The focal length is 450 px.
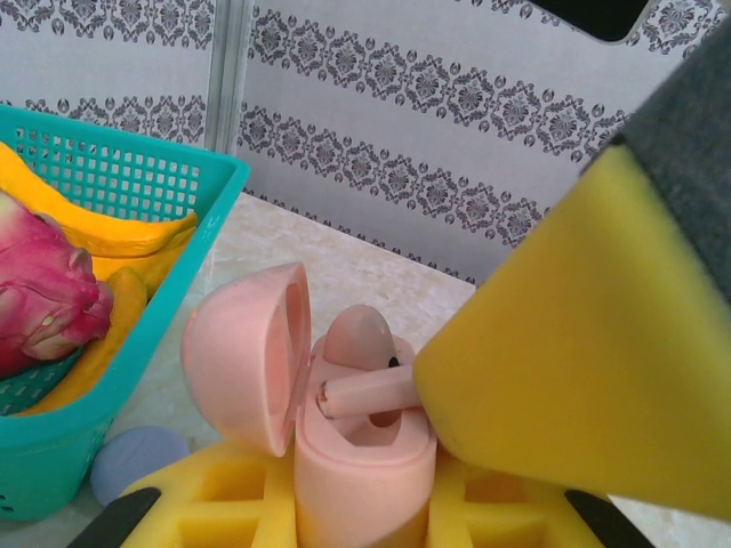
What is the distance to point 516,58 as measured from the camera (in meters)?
0.536

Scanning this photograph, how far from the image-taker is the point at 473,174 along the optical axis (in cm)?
60.5

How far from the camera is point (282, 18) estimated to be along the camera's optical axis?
62.3cm

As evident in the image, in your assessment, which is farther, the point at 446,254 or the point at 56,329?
the point at 446,254

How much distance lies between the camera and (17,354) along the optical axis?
249 millimetres

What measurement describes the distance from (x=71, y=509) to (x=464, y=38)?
0.594 m

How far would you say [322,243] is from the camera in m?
0.570

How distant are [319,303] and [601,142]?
0.390 meters

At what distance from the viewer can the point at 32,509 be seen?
20.6 centimetres

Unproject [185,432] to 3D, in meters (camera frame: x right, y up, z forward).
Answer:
(-0.109, -0.098, 0.283)

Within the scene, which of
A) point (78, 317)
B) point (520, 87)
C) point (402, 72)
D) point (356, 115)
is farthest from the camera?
point (356, 115)

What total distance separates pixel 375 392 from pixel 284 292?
0.021 m

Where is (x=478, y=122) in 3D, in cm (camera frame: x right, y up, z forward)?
(15.5, 20.1, 57.9)

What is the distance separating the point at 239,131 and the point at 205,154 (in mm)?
309

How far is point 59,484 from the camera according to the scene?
0.666 ft

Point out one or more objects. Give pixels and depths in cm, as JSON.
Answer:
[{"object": "round pink charging case", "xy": [366, 474], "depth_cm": 5.5}]

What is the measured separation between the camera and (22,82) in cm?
43.5

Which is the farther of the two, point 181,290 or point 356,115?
point 356,115
